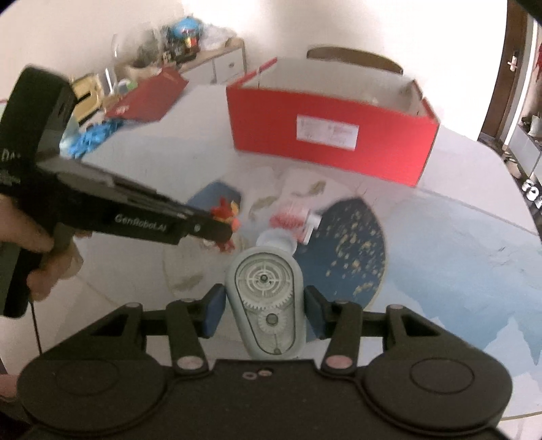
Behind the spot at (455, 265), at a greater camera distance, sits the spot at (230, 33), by 75.5 cm.
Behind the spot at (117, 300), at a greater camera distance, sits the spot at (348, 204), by 6.7 cm.
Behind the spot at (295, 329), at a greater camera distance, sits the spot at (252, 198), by 18.0 cm.
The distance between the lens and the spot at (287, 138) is 32.4 cm.
